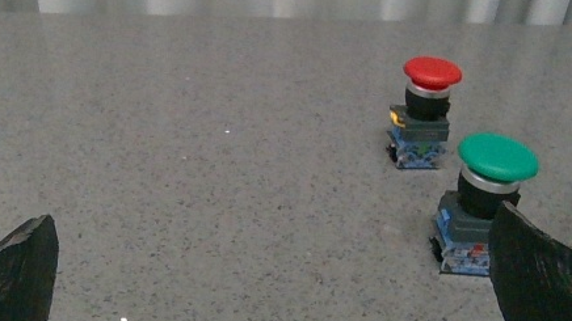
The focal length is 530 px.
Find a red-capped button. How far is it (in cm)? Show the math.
Location: (433, 74)
Edges: (406, 73), (461, 73)
Size in the image = 461 − 406 = 55 px
Real size ≈ 3.6 cm
Depth = focal length × real size / size in the image = 530 × 3.6 / 55 = 34.7 cm
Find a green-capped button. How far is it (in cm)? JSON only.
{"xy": [495, 156], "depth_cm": 26.5}
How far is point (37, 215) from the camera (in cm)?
33.0
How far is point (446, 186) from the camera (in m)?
0.362
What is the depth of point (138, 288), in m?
0.279
